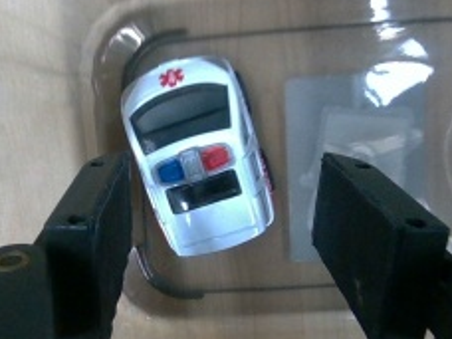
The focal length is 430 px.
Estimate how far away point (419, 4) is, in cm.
15.1
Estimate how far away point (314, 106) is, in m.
0.158
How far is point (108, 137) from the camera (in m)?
0.164
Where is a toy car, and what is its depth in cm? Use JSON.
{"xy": [199, 155], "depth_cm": 13.4}
